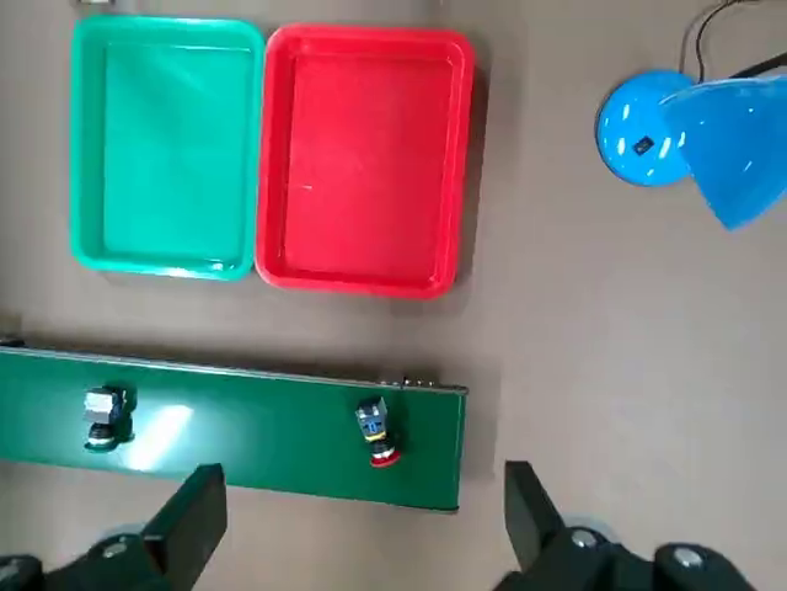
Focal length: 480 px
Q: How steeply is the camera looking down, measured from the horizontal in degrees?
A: 83
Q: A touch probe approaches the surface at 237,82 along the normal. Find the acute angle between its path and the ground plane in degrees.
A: 89
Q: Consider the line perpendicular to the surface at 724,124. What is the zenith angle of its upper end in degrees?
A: 19
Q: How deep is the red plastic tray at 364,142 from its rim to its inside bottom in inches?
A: 1.1
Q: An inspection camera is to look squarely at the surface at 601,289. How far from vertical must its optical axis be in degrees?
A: 0
